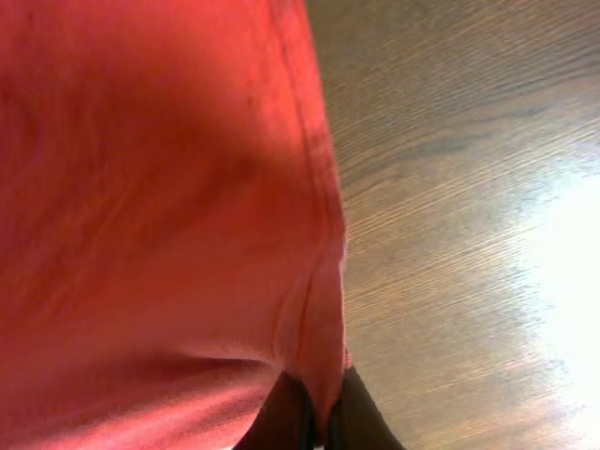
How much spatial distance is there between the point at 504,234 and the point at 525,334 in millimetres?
88

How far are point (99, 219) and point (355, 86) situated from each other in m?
0.179

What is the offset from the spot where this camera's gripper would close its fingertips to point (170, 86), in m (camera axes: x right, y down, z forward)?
(-0.075, -0.111, 0.132)

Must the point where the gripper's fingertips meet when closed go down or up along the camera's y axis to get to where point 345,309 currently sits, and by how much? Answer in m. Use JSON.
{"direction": "down", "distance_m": 0.032}

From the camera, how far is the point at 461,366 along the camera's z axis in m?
0.326

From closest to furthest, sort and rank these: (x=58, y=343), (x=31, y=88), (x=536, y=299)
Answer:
(x=31, y=88)
(x=58, y=343)
(x=536, y=299)

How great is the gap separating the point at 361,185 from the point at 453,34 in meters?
0.112

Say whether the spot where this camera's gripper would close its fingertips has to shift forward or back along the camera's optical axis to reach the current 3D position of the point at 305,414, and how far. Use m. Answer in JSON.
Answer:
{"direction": "back", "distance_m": 0.029}

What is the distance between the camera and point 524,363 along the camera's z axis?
0.317m

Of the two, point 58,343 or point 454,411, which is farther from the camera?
point 454,411

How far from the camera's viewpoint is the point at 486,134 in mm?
263

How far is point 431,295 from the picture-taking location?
30.8 cm

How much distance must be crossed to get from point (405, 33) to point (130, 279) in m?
0.229

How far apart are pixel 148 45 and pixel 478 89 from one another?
0.655 ft

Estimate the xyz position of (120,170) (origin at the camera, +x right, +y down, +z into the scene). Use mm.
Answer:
(-103, -31, 236)

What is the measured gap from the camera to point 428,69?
25.5 cm

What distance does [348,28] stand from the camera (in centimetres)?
25.4

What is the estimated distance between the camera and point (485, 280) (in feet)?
0.976

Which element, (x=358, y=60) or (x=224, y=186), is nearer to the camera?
(x=224, y=186)

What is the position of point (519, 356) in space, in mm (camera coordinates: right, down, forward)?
(176, 106, 315)

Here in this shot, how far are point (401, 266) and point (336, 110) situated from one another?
0.124m

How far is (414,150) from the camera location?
273mm

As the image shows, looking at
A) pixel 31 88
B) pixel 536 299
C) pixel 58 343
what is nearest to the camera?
pixel 31 88

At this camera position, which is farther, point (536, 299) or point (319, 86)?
point (536, 299)

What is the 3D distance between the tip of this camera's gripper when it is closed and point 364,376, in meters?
0.269

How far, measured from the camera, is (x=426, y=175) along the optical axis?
278 mm

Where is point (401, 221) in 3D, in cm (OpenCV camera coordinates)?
(7.4, -0.2, 29.1)
